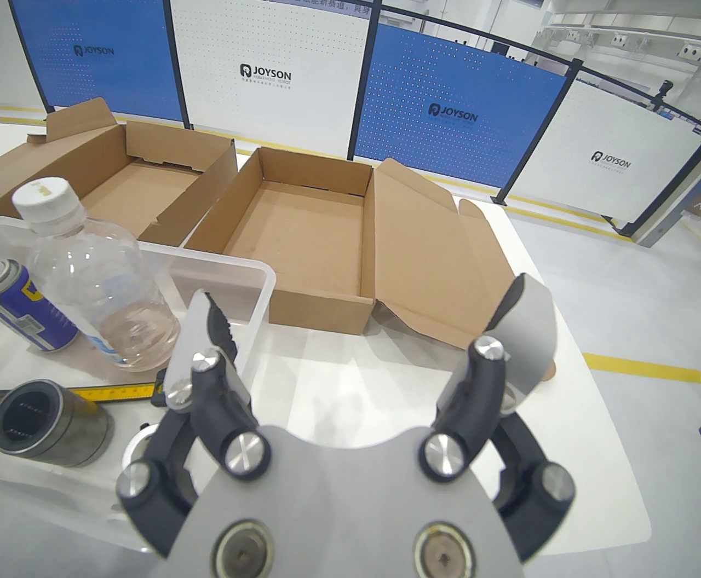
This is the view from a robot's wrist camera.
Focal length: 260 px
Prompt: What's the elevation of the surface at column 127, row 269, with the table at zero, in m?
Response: It's 0.124 m up.

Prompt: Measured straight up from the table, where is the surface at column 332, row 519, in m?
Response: It's 0.215 m up.

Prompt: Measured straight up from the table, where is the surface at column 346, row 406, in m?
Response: Its height is 0.000 m.

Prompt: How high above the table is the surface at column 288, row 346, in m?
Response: Its height is 0.000 m.

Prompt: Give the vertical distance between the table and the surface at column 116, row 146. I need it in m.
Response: Its height is 0.040 m.

